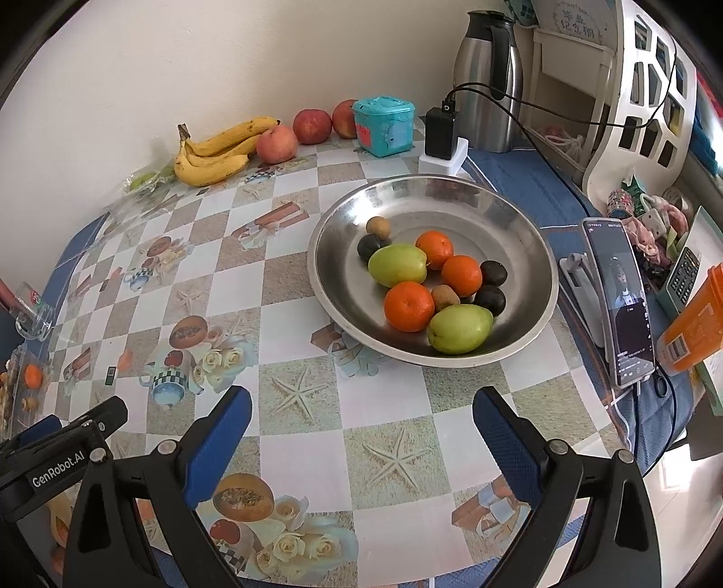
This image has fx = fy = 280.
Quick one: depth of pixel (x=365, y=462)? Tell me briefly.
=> 0.174 m.
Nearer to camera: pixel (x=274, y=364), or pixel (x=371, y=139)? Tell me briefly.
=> It looks like pixel (x=274, y=364) is nearer.
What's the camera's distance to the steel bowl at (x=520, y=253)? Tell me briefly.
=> It's 0.249 m away.
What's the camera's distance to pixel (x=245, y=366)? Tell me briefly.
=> Roughly 0.225 m from the viewpoint.
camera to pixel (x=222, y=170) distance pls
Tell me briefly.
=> Estimated at 0.396 m.
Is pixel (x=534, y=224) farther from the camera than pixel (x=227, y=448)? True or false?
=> True
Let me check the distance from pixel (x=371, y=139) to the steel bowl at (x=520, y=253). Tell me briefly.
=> ~0.278 m
